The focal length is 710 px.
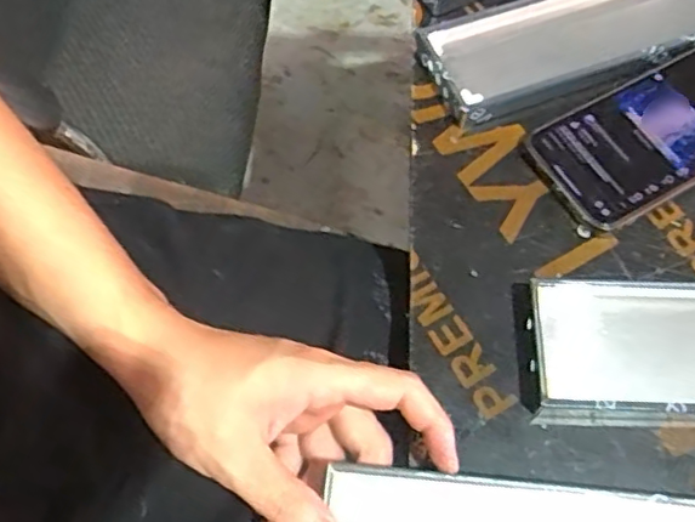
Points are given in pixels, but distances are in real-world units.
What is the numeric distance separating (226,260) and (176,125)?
0.454m

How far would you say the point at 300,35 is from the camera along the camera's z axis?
1.407 m

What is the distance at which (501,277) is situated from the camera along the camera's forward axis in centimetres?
39.3

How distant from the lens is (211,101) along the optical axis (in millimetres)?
831

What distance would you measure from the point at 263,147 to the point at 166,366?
105.3 centimetres

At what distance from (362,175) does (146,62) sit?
536 millimetres

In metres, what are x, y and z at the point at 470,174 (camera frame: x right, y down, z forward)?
(0.073, -0.052, 0.423)

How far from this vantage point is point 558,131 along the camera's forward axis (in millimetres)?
427

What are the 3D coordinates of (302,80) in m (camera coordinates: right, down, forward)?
(-0.086, -0.347, 1.375)

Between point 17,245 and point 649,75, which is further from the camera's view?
point 649,75

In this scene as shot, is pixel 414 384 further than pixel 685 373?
No

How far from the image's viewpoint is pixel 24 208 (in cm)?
32.9

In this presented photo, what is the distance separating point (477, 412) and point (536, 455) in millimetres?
36

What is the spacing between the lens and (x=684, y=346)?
393mm

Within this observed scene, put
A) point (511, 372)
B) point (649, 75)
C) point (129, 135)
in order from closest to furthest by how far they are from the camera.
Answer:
point (511, 372)
point (649, 75)
point (129, 135)

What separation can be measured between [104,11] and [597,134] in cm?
66.8

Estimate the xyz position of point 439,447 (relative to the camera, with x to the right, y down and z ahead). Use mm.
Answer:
(42, 85, 324)

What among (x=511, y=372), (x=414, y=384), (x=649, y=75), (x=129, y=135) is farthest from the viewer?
(x=129, y=135)

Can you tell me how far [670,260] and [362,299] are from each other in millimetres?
176

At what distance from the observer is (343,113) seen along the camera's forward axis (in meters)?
1.338

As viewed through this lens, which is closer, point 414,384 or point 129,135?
point 414,384

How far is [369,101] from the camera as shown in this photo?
4.395 ft

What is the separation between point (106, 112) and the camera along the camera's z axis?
810 mm
